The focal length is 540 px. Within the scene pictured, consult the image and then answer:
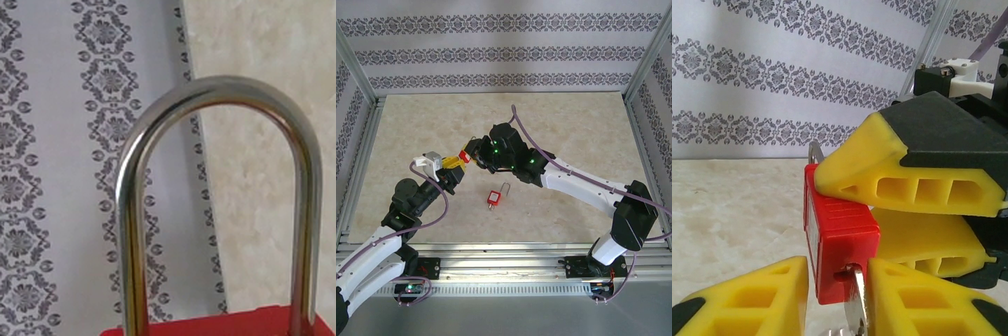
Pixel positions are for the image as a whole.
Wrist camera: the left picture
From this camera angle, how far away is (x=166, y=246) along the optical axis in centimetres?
65.0

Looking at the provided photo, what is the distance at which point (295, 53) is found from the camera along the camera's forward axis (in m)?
0.448

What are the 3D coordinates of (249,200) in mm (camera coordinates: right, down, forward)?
(80, 33, 524)

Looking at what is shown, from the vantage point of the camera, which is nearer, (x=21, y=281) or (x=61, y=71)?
(x=21, y=281)

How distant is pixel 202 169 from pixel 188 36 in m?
0.166

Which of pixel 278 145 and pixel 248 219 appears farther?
pixel 248 219

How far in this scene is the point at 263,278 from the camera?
512 mm

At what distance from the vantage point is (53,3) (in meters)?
0.654

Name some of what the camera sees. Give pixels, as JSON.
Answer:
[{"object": "steel shackle", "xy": [218, 101]}]

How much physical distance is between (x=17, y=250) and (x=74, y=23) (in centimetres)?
27.6

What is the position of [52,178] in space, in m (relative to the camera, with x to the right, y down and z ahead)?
(-0.130, 0.014, 0.613)

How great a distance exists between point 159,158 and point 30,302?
9.04 inches

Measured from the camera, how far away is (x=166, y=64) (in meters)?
0.698

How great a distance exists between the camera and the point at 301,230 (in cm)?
8.2

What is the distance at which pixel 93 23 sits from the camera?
669 mm

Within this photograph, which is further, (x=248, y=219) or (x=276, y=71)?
(x=248, y=219)

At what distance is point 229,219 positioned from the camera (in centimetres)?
56.3

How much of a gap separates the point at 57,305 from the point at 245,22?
1.165 ft
